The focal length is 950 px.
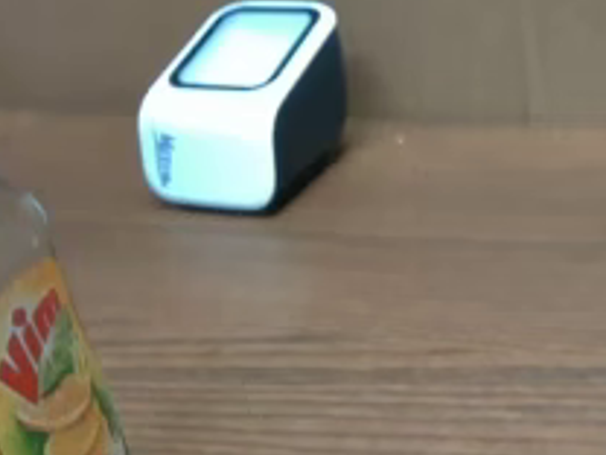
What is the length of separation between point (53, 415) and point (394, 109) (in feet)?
1.35

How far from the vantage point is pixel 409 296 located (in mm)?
452

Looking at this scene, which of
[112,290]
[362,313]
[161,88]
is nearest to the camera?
[362,313]

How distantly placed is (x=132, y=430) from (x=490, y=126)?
32.7cm

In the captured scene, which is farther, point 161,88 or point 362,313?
point 161,88

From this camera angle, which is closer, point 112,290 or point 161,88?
point 112,290

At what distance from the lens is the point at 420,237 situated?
1.645ft

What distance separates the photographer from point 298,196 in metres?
0.57

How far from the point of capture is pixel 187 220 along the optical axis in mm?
570

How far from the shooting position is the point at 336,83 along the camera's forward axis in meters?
0.59

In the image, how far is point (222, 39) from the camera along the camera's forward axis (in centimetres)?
59.6

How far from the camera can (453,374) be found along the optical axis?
1.282 feet

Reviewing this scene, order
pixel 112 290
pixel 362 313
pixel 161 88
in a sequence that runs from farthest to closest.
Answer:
pixel 161 88, pixel 112 290, pixel 362 313

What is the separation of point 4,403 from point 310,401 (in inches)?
5.36

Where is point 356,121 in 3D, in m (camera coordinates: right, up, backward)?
(0.040, 0.073, -0.671)

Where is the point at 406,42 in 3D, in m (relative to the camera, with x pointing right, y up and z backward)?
(0.071, 0.122, -0.637)

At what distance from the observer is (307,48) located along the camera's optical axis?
0.56 meters

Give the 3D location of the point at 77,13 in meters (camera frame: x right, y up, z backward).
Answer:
(-0.157, 0.154, -0.749)

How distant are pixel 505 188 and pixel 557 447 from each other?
0.746ft

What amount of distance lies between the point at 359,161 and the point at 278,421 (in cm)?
25.4

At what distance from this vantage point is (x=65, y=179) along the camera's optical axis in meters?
0.66

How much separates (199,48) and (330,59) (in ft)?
0.26
